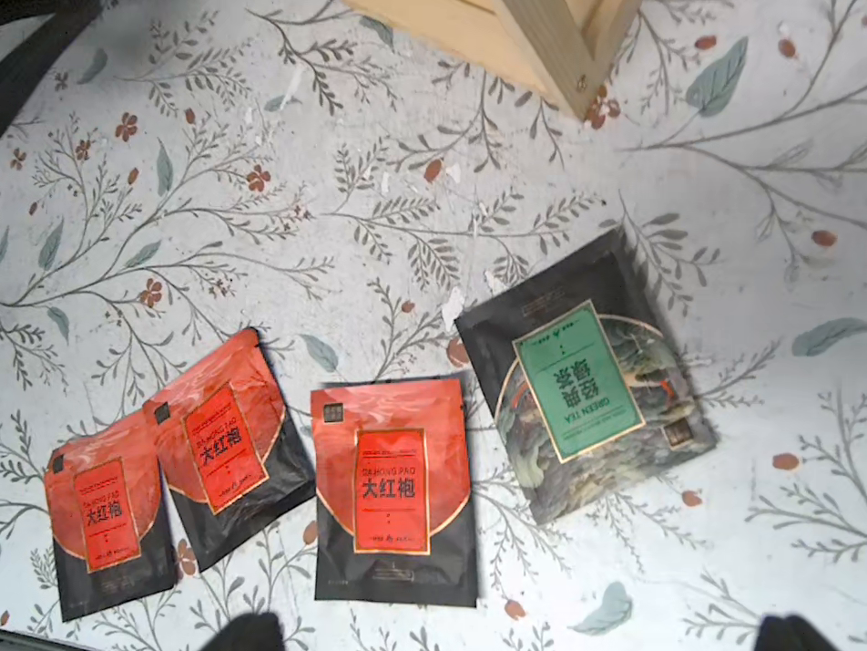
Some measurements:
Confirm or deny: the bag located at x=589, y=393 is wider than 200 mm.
No
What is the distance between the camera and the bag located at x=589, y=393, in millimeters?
Approx. 249 mm
